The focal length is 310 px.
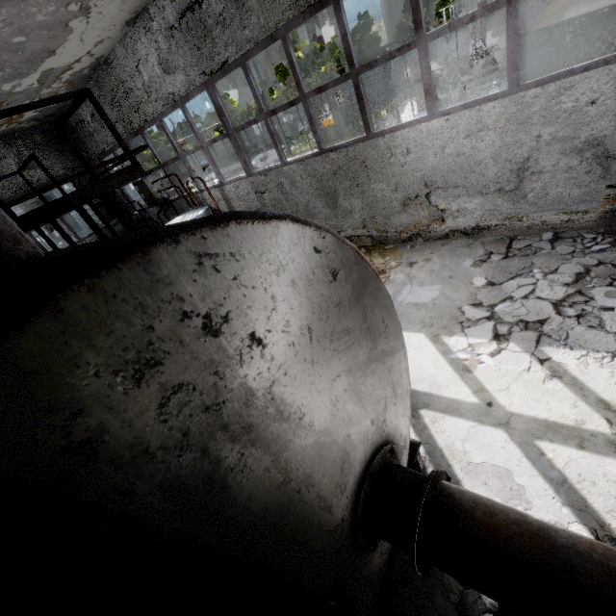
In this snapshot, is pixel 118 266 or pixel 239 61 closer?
pixel 118 266

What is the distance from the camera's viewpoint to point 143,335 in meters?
1.09

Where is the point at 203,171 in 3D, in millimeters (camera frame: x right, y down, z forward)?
(-18680, -24362, 55094)

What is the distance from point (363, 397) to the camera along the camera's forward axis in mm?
2398

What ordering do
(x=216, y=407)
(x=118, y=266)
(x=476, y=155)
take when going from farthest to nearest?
(x=476, y=155) → (x=216, y=407) → (x=118, y=266)

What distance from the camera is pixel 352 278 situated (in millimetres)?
2168

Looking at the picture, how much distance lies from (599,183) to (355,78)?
4.78m

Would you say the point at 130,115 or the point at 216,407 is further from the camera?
the point at 130,115

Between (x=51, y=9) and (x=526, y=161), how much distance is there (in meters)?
9.33

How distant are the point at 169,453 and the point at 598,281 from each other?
619 cm

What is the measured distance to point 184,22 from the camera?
7.17 m

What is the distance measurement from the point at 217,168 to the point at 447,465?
9962 millimetres

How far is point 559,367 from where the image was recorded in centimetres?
395

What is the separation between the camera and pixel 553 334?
170 inches

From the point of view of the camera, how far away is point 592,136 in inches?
193

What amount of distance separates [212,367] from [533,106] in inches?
259

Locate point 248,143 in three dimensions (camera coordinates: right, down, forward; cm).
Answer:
(-935, -2592, 4866)

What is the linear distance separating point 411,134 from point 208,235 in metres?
6.43

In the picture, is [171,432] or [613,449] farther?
[613,449]

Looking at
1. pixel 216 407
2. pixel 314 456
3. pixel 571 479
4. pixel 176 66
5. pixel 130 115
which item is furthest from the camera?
pixel 130 115

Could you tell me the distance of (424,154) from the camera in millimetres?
6352

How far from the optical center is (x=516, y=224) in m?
6.32

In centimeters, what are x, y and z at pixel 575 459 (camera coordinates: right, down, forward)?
(274, 156, 316)
